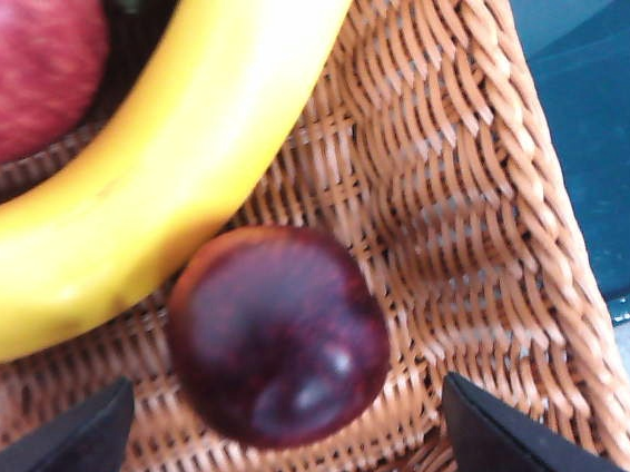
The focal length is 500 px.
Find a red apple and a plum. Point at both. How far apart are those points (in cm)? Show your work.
Red apple: pixel (9, 72), depth ≈ 11.5 cm
Plum: pixel (279, 333), depth ≈ 11.4 cm
Offset across the image ≈ 8.5 cm
Depth offset = 11.5 − 11.4 = 0.1 cm
Distance = √(offset across the image² + depth offset²) = √(8.5² + 0.1²) = 8.5 cm
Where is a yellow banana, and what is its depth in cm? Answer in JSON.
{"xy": [114, 212], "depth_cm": 13.1}
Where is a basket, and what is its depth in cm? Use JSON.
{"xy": [461, 222], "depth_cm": 14.8}
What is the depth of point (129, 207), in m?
0.132
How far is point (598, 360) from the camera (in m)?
0.127
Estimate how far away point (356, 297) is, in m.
0.121
